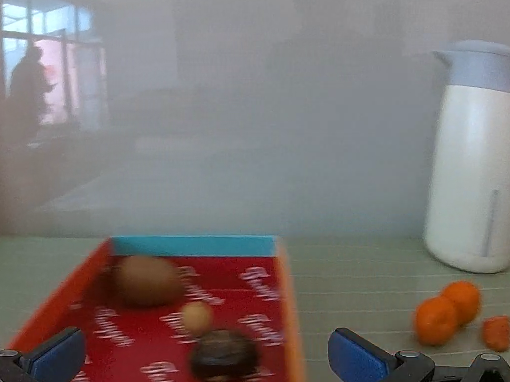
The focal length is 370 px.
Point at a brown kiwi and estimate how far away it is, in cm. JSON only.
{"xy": [148, 281], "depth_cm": 32.1}
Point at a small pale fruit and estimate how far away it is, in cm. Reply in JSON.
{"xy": [197, 318], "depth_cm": 28.7}
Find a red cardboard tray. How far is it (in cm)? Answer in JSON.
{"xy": [261, 281], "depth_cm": 35.7}
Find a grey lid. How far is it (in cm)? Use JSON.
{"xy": [483, 69], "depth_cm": 28.5}
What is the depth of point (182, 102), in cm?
47.3
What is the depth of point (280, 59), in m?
0.430
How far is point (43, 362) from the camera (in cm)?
9.7
